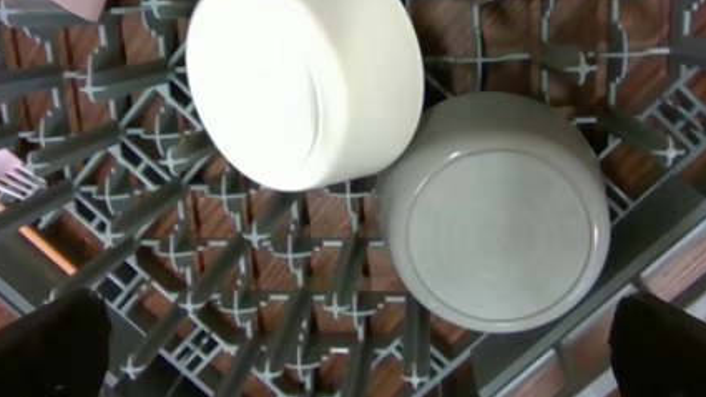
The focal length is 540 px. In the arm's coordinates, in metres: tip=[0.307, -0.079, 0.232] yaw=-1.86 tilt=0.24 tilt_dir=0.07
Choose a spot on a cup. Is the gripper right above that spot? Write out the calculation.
Cup: at (494, 221)
Where the gripper would land: (389, 135)
Error right in the picture ≈ 0.047 m
Error up in the picture ≈ -0.038 m
Picture right, in the arm's axes = (cos(yaw), sin(yaw)) = (cos(-1.86), sin(-1.86)) = (-0.285, -0.958)
Picture up, in the arm's axes = (-sin(yaw), cos(yaw)) = (0.958, -0.285)
Move = error right × picture right + error up × picture up = 0.047 × (-0.285, -0.958) + (-0.038) × (0.958, -0.285) = (-0.050, -0.034) m
Target = tip + move = (0.307, -0.079) + (-0.050, -0.034) = (0.257, -0.113) m
Length of the move = √((-0.050)² + (-0.034)²) = 0.060 m
Lined up (within 0.02 m)? 0.060 ≥ 0.02, so no
